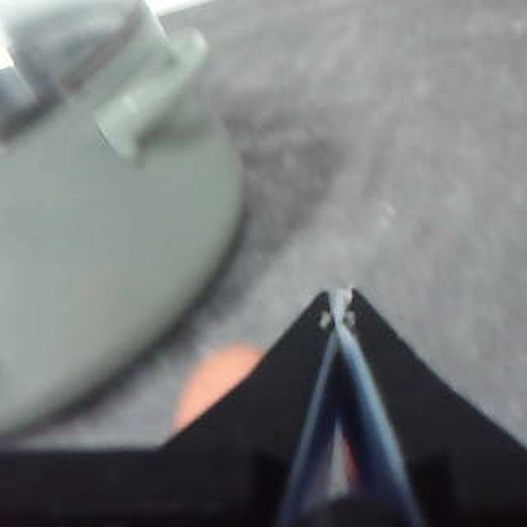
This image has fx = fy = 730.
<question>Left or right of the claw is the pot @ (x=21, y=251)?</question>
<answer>Left</answer>
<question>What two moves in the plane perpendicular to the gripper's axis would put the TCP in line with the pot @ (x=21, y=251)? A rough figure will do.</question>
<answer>Left by 13 cm; down by 7 cm</answer>
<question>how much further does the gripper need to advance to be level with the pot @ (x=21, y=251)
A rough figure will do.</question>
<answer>~15 cm</answer>
